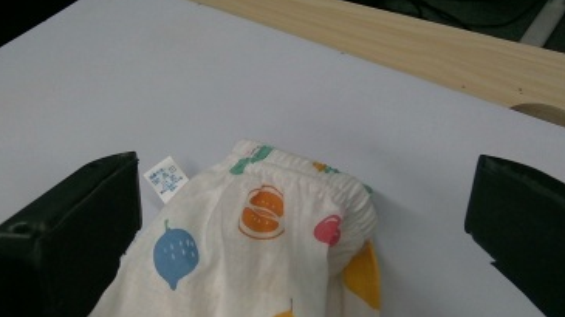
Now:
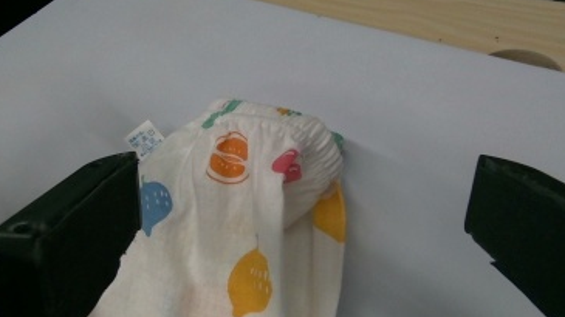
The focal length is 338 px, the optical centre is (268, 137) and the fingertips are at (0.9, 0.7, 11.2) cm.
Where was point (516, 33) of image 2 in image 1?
[539, 86]
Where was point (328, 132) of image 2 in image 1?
[365, 192]
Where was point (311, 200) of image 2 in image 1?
[345, 261]
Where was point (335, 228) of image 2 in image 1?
[367, 290]
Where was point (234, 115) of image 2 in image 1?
[267, 165]
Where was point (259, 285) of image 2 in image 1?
out of view
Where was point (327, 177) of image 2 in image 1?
[362, 238]
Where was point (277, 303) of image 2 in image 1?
out of view
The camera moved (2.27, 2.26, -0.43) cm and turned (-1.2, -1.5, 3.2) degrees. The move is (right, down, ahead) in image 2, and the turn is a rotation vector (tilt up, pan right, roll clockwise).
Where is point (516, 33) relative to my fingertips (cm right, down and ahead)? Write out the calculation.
Match in image 1: (539, 86)
Lens distortion: small
Corrected for the turn = (539, 86) rotated by (1.2, 1.5, -3.2) degrees = (551, 62)
Parallax in x = 551 − 516 = 35 px
Pixels from centre = 551 − 268 = 283 px
Depth = (focal length × move right − pixels from centre × move ahead) ÷ parallax = (338 × 2.27 − 283 × (-0.43)) ÷ 35 = (767.26 − (-121.69)) ÷ 35 = 888.95 ÷ 35 = 25.4 cm
Right of the camera ≈ 18.8 cm
Down from the camera ≈ -7.9 cm
From the fingertips = (right, down, depth) − fingertips = (18.8, -7.9, 25.4) − (0.9, 0.7, 11.2) = (17.9, -8.6, 14.2) cm
Is that point where the fingertips would close? no
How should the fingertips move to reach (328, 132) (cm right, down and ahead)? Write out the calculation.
Match in image 1: (365, 192)
Lens distortion: small
Corrected for the turn = (365, 192) rotated by (1.2, 1.5, -3.2) degrees = (377, 179)
Parallax in x = 377 − 328 = 49 px
Pixels from centre = 377 − 268 = 109 px
Depth = (focal length × move right − pixels from centre × move ahead) ÷ parallax = (338 × 2.27 − 109 × (-0.43)) ÷ 49 = (767.26 − (-46.87)) ÷ 49 = 814.13 ÷ 49 = 16.6 cm
Right of the camera = (x − centre x) × depth ÷ focal length = (328 − 268) × 16.6 ÷ 338 = 2.9 cm
Down from the camera = (y − centre y) × depth ÷ focal length = (132 − 137) × 16.6 ÷ 338 = -0.2 cm
From the fingertips = (right, down, depth) − fingertips = (2.9, -0.2, 16.6) − (0.9, 0.7, 11.2) = (2.0, -0.9, 5.4) cm
Is that point where the fingertips would close? no
